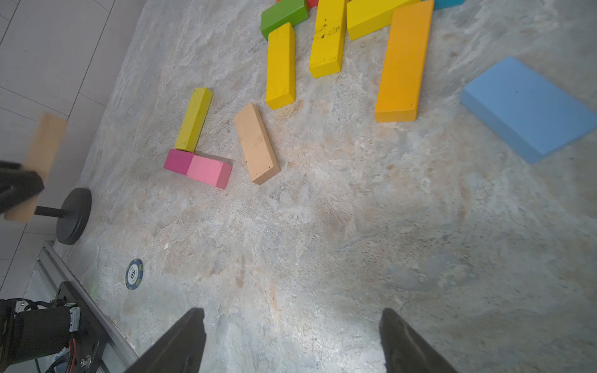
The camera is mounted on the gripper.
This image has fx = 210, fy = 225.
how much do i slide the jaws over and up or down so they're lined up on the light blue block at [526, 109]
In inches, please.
Right by 5.5 inches and up by 3.0 inches
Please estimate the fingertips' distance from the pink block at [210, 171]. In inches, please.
Roughly 7.9 inches
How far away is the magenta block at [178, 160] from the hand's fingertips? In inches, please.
Roughly 10.6 inches
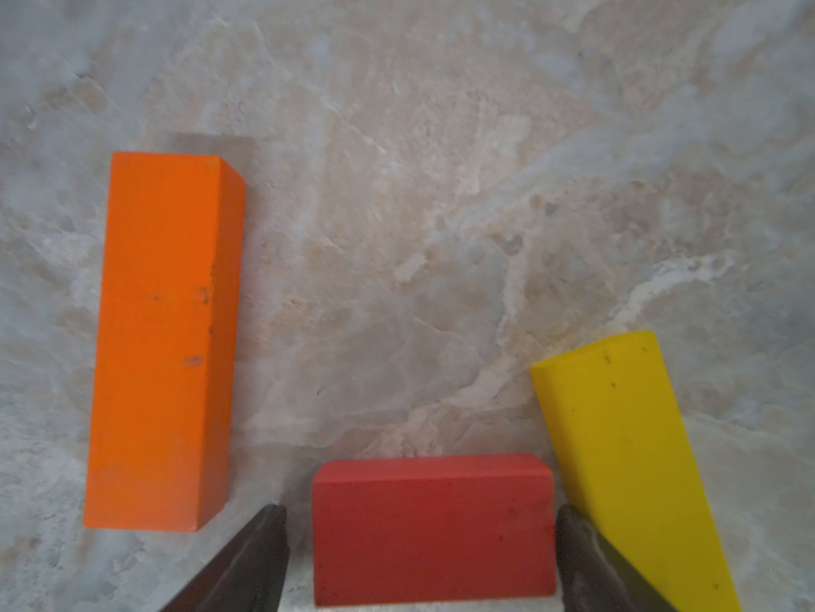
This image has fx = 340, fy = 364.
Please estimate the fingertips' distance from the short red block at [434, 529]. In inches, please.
Roughly 0.3 inches
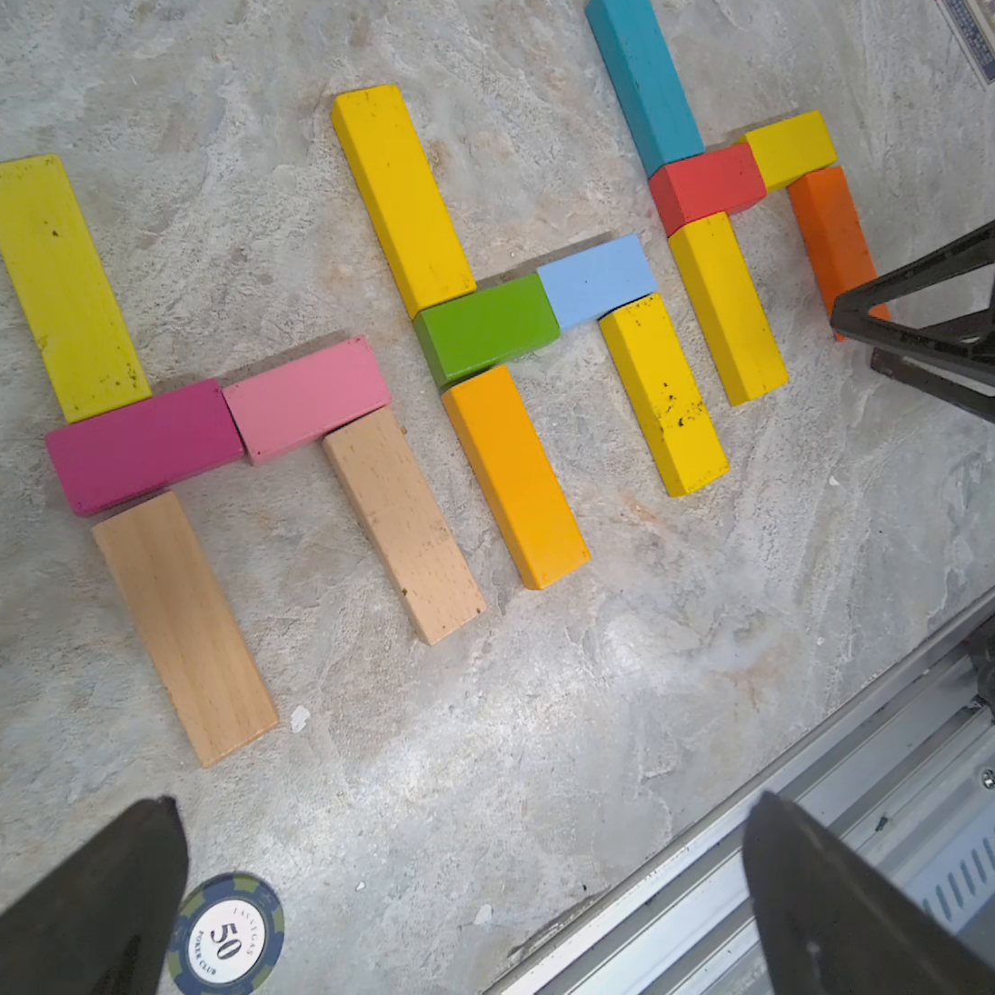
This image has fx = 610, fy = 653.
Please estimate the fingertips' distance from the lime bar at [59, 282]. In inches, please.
Roughly 8.9 inches
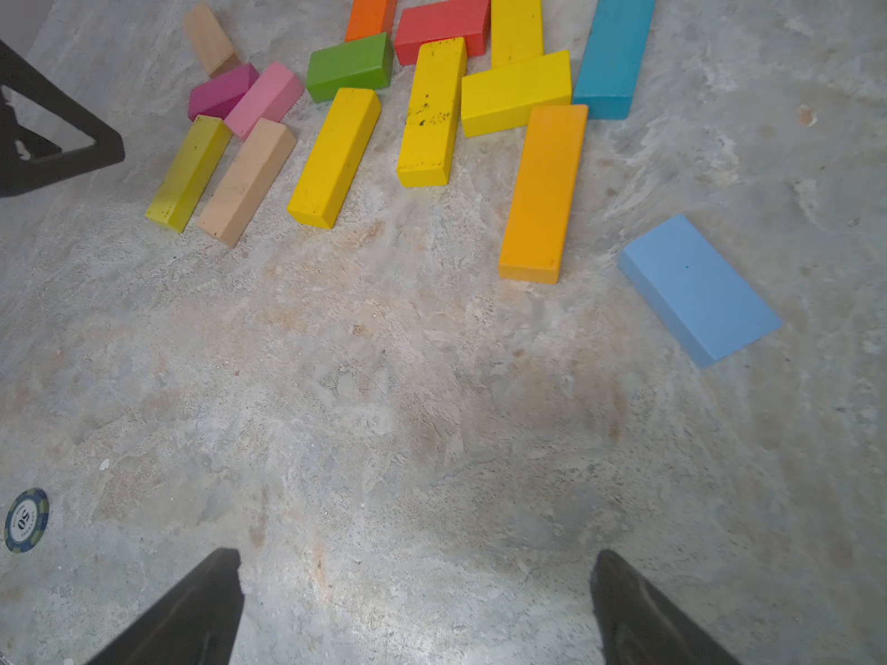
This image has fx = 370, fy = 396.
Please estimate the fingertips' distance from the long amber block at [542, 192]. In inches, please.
Roughly 6.9 inches
